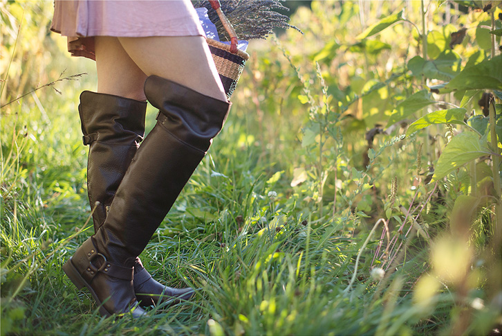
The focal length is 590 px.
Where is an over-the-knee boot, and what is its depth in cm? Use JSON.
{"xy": [149, 186], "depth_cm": 137.5}
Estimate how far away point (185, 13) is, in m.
1.325
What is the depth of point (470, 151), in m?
1.460
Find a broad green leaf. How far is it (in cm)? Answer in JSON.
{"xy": [438, 119], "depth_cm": 154.3}
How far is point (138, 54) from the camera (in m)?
1.336
